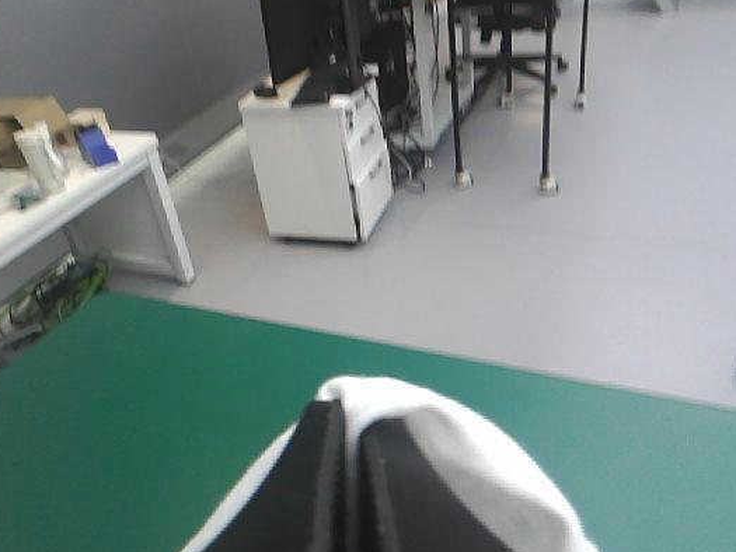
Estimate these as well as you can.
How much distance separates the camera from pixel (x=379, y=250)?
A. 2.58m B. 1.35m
A
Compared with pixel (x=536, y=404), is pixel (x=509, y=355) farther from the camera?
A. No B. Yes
B
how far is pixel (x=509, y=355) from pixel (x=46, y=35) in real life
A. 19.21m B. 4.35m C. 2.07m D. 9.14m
C
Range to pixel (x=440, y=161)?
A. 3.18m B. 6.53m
A
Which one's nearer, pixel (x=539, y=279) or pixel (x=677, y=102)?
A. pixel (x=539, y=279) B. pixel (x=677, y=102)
A
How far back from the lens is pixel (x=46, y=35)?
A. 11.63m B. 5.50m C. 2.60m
C
